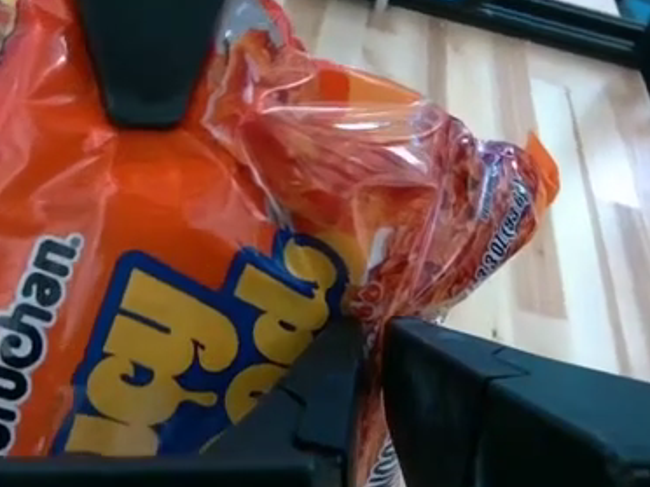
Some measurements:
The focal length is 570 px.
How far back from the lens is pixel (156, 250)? Maybe 3.5 inches.
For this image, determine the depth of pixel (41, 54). It's 3.4 inches away.
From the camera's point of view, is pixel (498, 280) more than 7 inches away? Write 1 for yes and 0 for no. 1
